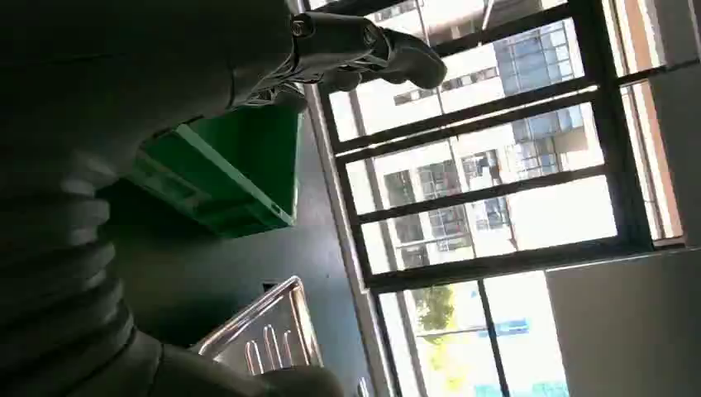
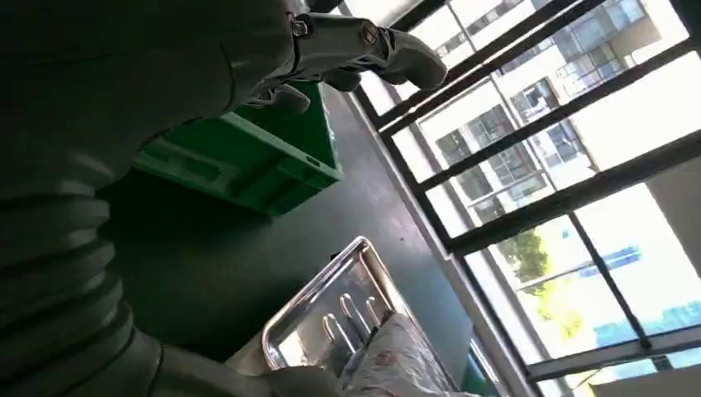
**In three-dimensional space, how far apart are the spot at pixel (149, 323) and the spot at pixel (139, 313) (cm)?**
1.0 cm

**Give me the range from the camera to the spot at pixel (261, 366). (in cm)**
25.5 cm

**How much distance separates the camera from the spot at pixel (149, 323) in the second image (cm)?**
26.5 cm

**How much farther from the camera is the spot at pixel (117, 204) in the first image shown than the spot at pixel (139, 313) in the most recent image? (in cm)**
9.7 cm

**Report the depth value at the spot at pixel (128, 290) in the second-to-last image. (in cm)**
34.6 cm

